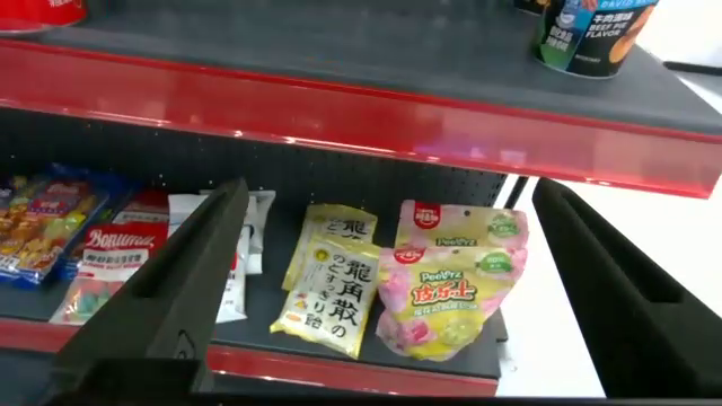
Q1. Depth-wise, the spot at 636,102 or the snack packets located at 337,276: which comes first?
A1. The spot at 636,102

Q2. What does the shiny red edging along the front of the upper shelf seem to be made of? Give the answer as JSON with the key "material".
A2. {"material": "plastic"}

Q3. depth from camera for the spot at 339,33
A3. 0.283m

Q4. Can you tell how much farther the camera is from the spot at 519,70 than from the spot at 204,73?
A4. 0.045m

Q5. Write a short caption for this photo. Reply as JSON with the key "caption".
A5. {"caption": "A gripper in front of a store-style shelf stocked with bags of sweets and snacks"}

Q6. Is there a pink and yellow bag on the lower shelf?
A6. Yes, there is a pink and yellow bag on the lower shelf.

